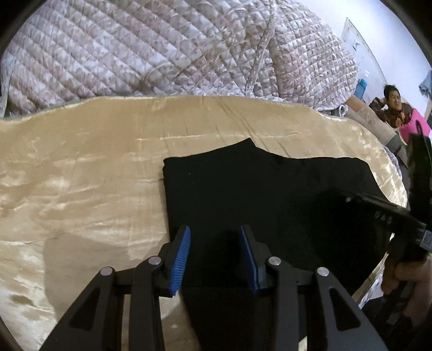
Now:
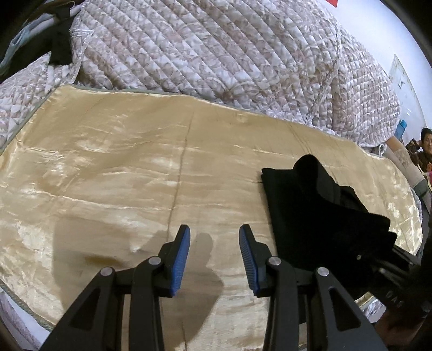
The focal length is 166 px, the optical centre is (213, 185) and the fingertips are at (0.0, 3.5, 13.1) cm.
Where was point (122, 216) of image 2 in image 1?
[24, 252]
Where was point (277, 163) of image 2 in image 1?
[192, 148]
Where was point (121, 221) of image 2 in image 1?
[24, 258]
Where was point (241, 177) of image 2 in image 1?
[135, 179]
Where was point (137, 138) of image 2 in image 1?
[46, 160]
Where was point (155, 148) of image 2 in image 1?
[51, 167]
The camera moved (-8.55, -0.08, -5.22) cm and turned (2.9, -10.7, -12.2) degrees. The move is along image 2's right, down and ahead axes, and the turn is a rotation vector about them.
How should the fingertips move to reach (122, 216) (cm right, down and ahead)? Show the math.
Match in image 1: (24, 252)
Lens distortion: too large to triangulate
Depth ≈ 15.0 cm
Right of the camera ≈ -9.3 cm
Down from the camera ≈ 3.2 cm
From the fingertips = (right, down, depth) - fingertips = (-9.3, 3.2, 15.0) - (0.0, 3.5, 13.1) = (-9.3, -0.3, 1.9) cm
If I closed now, would that point be between the fingertips? no
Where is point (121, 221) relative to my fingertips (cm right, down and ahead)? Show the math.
Match in image 1: (24, 258)
Lens distortion: too large to triangulate
Depth ≈ 14.5 cm
Right of the camera ≈ -9.2 cm
Down from the camera ≈ 3.6 cm
From the fingertips = (right, down, depth) - fingertips = (-9.2, 3.6, 14.5) - (0.0, 3.5, 13.1) = (-9.2, 0.1, 1.4) cm
If I closed now, would that point be between the fingertips? no
